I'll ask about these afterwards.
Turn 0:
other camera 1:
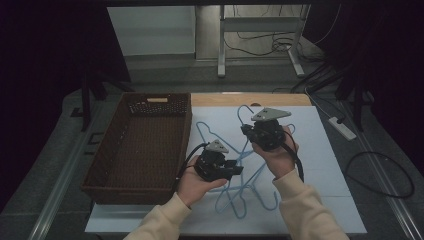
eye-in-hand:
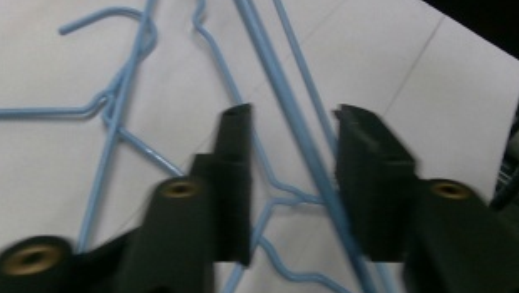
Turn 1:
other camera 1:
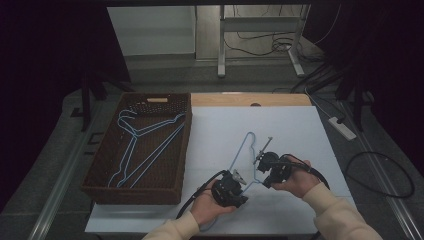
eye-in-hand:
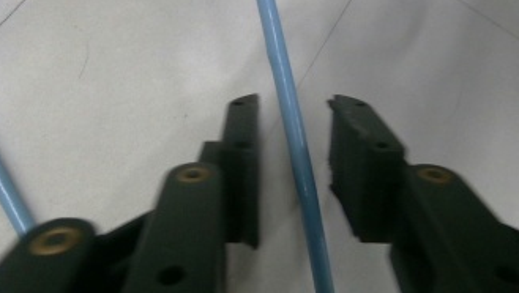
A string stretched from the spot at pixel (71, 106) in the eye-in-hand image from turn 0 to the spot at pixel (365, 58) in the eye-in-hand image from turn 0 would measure ten inches.
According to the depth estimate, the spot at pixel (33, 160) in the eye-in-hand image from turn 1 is four inches from the camera.
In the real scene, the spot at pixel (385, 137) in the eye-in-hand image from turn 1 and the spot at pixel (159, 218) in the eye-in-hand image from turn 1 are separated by two inches, point to point.
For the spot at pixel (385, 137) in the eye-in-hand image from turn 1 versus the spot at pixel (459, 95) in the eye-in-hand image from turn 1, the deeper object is the spot at pixel (459, 95) in the eye-in-hand image from turn 1.
